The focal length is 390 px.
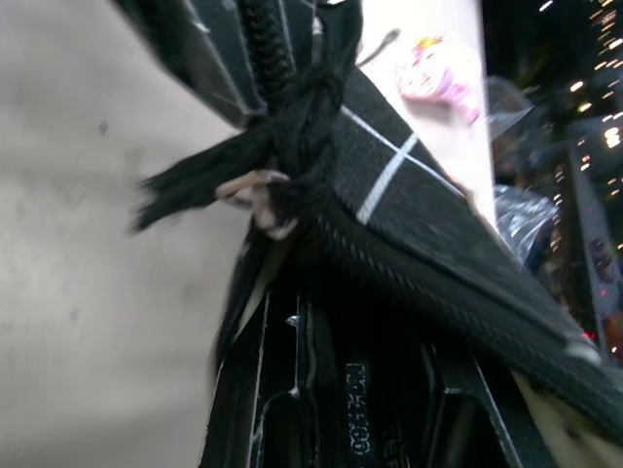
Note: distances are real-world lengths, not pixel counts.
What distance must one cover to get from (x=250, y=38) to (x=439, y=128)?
1.406ft

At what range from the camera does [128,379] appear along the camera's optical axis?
165 mm

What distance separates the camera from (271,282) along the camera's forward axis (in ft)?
0.234

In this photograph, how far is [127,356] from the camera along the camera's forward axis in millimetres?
166

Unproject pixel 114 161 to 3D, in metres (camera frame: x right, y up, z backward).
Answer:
(-0.088, 0.034, -0.176)

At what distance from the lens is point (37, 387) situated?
14.2 cm

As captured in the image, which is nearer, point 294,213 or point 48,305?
point 294,213

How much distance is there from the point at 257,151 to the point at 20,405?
0.471 feet

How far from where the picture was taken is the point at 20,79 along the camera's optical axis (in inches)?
6.11

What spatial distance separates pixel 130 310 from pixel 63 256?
0.036 meters

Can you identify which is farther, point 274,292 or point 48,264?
point 48,264

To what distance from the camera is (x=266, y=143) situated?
6.1cm

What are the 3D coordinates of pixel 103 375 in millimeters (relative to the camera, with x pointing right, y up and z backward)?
(-84, -59, -158)

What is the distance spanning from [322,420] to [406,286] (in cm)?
2.5

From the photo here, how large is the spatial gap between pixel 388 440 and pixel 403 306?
24 mm

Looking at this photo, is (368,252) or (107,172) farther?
(107,172)

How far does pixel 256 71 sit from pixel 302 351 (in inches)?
1.84

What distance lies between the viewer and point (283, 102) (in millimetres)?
61

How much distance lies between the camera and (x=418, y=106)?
405 millimetres

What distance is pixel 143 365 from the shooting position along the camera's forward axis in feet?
0.557

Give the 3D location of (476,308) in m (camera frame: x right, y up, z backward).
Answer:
(0.027, -0.012, -0.061)
